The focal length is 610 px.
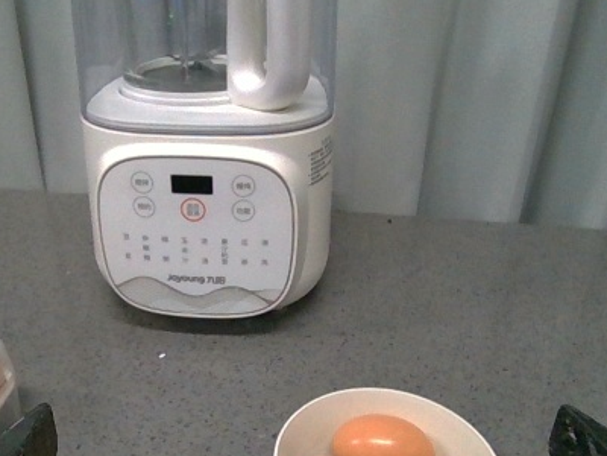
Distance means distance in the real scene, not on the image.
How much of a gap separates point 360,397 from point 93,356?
223mm

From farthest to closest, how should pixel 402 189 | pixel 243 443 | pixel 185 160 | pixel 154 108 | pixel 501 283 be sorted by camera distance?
pixel 402 189
pixel 501 283
pixel 154 108
pixel 185 160
pixel 243 443

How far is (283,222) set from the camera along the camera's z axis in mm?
449

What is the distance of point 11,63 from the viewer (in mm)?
687

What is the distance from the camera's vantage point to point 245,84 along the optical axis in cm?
45.0

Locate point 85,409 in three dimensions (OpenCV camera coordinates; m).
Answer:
(-0.154, 0.128, 0.407)

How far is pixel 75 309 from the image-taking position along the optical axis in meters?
0.522

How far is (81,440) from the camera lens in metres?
0.381

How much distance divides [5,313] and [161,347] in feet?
0.513

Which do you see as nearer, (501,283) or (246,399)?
(246,399)

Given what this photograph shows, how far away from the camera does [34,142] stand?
2.402 ft

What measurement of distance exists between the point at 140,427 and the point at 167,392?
39 mm

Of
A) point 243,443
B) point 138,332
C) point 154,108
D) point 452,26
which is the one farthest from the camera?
point 452,26

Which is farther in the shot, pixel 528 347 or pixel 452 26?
pixel 452 26

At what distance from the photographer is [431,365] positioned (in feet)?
1.563

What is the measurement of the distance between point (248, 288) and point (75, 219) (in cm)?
32.8

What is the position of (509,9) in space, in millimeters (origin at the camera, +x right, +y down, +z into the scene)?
(206, -219, 656)

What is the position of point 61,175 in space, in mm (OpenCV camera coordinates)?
(-309, -67, 753)

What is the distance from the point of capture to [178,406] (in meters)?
0.416

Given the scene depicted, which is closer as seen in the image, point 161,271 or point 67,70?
point 161,271

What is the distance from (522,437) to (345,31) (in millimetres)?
445

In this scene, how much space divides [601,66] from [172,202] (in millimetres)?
494

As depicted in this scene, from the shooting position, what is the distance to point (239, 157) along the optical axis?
0.427 meters
